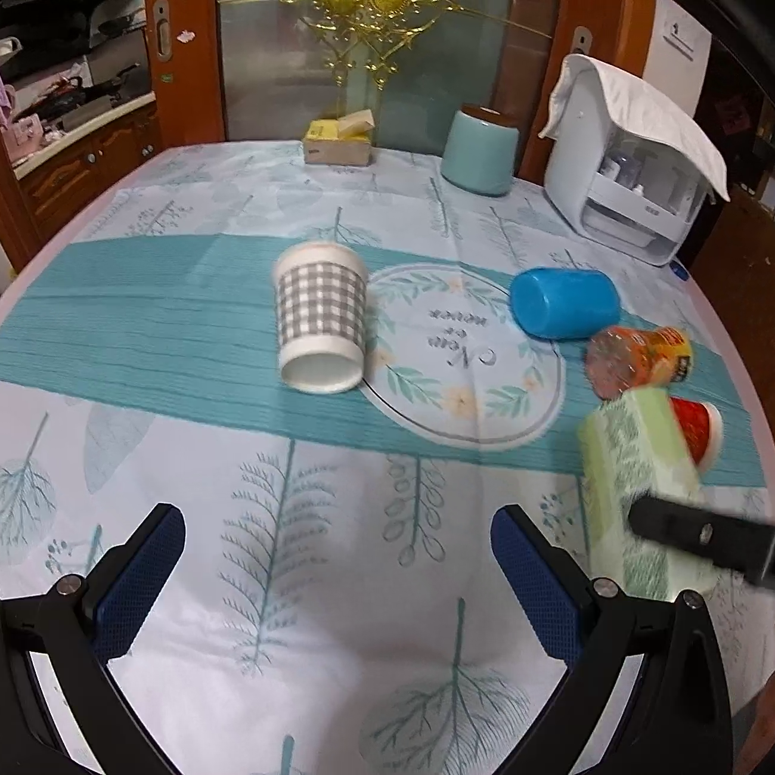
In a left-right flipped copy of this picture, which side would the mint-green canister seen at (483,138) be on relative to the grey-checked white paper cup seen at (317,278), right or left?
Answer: left
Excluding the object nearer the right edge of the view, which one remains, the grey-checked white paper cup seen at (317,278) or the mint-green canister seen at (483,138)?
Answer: the grey-checked white paper cup
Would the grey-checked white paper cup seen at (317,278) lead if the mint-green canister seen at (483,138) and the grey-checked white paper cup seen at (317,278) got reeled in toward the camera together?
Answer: yes
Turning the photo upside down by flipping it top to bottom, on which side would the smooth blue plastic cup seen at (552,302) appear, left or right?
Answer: right
